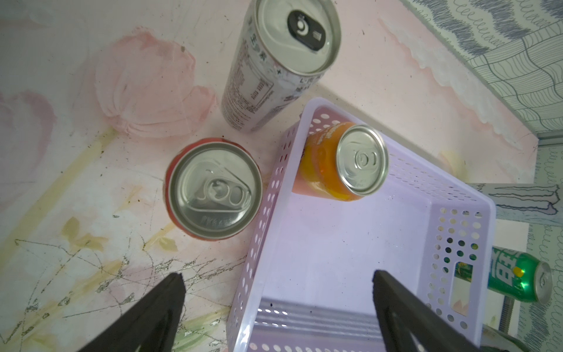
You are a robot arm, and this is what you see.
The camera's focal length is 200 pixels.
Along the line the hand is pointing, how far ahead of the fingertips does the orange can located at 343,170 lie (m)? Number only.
0.075

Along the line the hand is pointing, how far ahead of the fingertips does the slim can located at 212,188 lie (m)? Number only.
0.040

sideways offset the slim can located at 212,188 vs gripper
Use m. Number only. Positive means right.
-0.040

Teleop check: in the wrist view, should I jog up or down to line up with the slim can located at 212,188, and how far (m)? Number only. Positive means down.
-0.025

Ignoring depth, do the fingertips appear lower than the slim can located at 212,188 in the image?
yes

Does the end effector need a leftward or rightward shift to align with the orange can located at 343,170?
right

